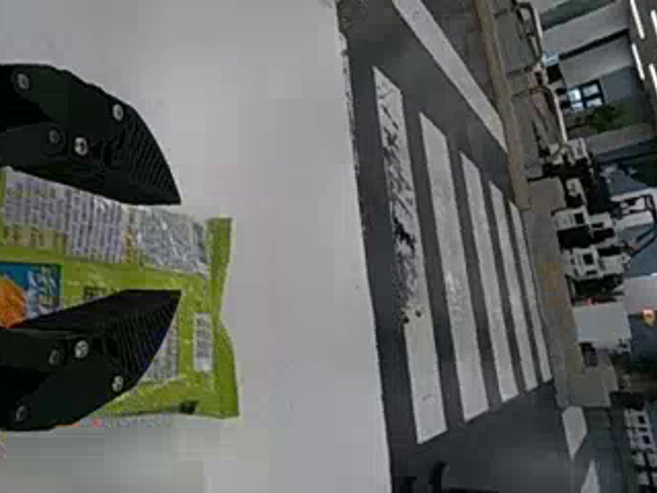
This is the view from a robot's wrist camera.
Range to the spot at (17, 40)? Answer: 0.31 metres
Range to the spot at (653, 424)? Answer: 11.30 metres
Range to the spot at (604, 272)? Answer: 8.22 metres
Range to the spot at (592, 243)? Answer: 8.19 metres
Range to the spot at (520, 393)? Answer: 4.18 metres
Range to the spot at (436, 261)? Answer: 3.08 metres
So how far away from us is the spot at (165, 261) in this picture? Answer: 0.32 metres
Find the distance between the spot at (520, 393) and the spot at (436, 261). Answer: 1.97 metres
